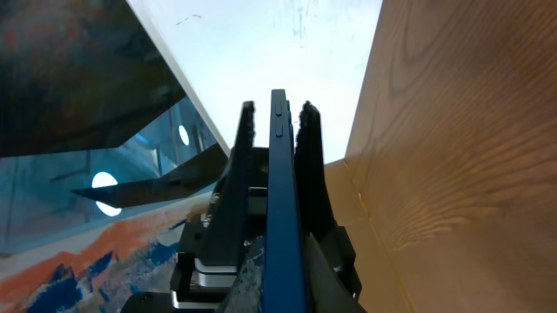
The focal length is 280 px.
The point at (x=112, y=35) closer than the point at (x=273, y=69)?
=> No
Okay, how far behind the point at (x=387, y=183) does the point at (x=93, y=68) sit?
=> Approx. 0.61 meters
Depth reading at the point at (x=412, y=54)?
=> Approx. 0.42 meters
Distance of the point at (x=24, y=49) from the lens?
=> Approx. 1.38 meters
How far apart are the point at (x=412, y=54) and the point at (x=93, y=68) in real space, point to point?
=> Approx. 1.39 meters
So is the point at (x=51, y=41) further from the camera than 0.57 meters, would you say?
=> Yes
how far apart the point at (x=51, y=41) and the point at (x=24, y=49)
=> Approx. 0.13 meters
